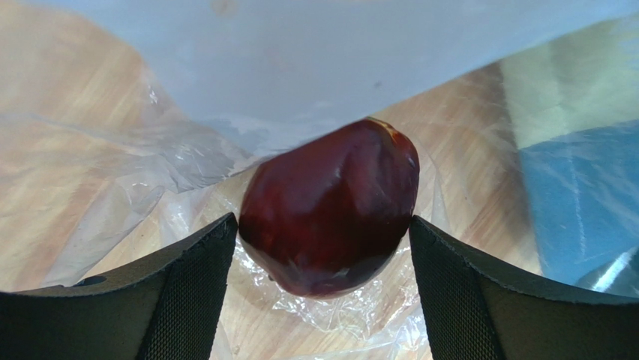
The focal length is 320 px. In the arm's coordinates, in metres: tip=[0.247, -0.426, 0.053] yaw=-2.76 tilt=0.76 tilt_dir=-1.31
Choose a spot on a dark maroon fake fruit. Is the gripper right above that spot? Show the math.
Dark maroon fake fruit: at (331, 194)
Where the gripper would land: (322, 222)
Offset right in the image ≈ 0.001 m
Offset up in the image ≈ 0.017 m
Image right, in the arm's axes = (cos(yaw), sin(yaw)) = (cos(-2.76), sin(-2.76)) = (-0.928, -0.372)
Image up, in the arm's axes = (-sin(yaw), cos(yaw)) = (0.372, -0.928)
Move = offset right × image right + offset up × image up = 0.001 × (-0.928, -0.372) + 0.017 × (0.372, -0.928) = (0.005, -0.016) m
Target = tip + move = (0.247, -0.426) + (0.005, -0.016) = (0.252, -0.442) m
Length of the move = √(0.005² + (-0.016)²) = 0.017 m
Lined up (within 0.02 m)? 0.017 < 0.02, so yes
